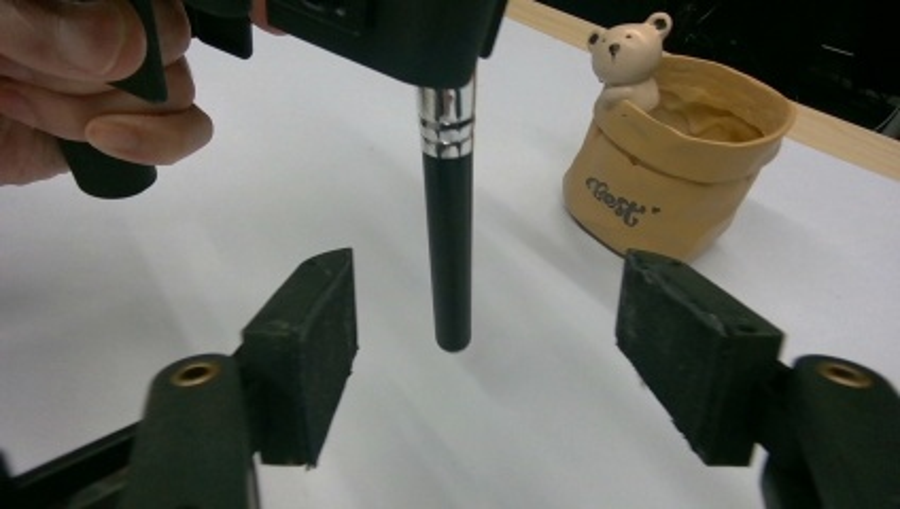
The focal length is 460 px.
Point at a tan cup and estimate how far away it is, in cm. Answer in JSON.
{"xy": [667, 164], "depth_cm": 18.7}
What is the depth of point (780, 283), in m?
0.22
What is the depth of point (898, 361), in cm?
19.4
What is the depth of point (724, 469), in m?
0.17
